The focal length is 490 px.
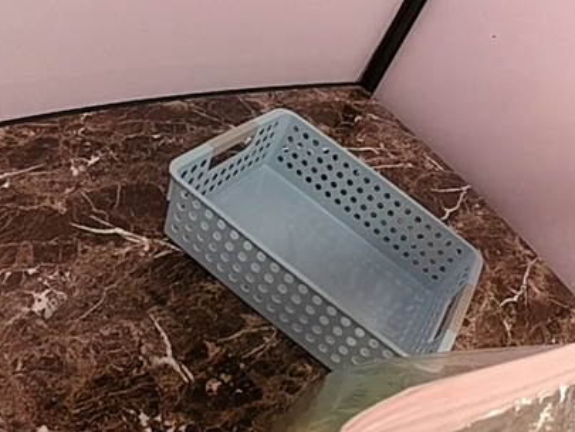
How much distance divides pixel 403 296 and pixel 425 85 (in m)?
0.533

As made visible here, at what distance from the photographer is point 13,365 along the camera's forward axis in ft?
1.057

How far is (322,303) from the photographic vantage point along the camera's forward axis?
0.395 m

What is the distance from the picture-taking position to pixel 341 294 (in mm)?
510

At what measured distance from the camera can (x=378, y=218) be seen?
567 millimetres

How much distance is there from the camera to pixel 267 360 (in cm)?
42.1

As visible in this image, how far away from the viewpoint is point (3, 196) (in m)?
0.427

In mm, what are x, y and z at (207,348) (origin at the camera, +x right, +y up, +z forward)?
(-69, -114, 406)

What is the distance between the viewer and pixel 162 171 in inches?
21.36

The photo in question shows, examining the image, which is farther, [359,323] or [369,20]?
[369,20]

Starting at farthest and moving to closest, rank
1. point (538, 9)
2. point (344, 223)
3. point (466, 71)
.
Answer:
point (466, 71), point (538, 9), point (344, 223)

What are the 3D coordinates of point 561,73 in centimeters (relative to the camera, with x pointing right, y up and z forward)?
(46.6, 24.7, 71.8)

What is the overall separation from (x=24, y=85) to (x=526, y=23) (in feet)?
2.582

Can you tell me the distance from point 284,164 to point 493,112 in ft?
1.516

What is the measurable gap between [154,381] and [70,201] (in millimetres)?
206

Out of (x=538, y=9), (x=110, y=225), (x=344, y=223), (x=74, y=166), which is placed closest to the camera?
(x=110, y=225)

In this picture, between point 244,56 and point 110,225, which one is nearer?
point 110,225

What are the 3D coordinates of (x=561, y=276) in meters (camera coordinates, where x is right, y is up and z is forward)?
(0.504, -0.108, 0.795)

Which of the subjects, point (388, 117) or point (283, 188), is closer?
point (283, 188)

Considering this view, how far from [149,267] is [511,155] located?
2.222 feet

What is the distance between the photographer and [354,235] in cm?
58.8

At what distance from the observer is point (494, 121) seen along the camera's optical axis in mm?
831

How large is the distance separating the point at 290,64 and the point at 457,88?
32.5 centimetres
